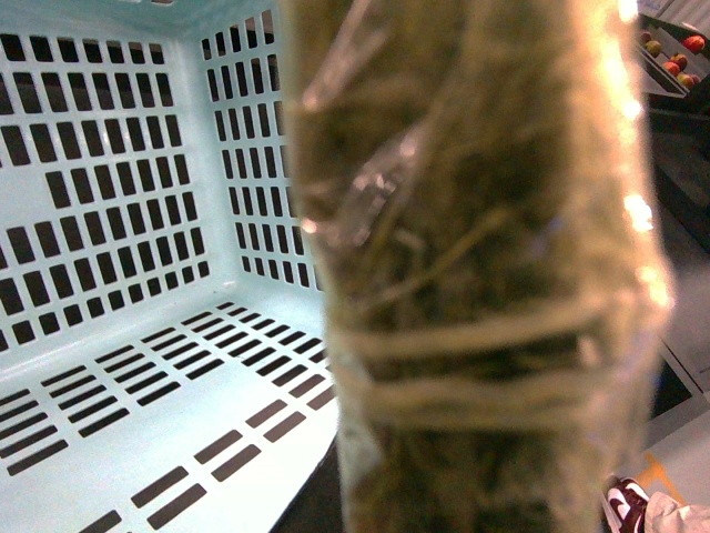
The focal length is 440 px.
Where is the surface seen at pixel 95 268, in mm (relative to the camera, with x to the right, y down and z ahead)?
(-173, -3, 293)

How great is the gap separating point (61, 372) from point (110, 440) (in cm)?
7.9

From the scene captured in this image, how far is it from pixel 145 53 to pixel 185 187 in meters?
0.090

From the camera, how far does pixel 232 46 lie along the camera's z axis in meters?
0.290

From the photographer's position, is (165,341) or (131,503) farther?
(165,341)

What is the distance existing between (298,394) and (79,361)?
15.2 cm

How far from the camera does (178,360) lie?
0.283m

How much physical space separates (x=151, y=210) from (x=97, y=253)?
46 millimetres

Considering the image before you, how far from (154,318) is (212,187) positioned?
0.106m

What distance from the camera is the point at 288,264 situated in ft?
1.070

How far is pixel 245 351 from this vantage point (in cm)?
28.9

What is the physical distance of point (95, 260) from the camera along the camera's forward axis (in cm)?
29.2

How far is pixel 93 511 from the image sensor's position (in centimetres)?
19.3

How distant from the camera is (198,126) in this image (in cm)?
31.7

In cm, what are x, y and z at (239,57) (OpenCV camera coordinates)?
(-7.6, -14.2, 29.0)

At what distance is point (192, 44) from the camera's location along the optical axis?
29.8 centimetres

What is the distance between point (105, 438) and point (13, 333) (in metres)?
0.099

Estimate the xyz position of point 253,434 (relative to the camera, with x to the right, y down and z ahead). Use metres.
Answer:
(-0.052, 0.083, 0.227)

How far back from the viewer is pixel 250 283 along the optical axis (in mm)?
350

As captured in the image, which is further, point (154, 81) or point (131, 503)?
point (154, 81)
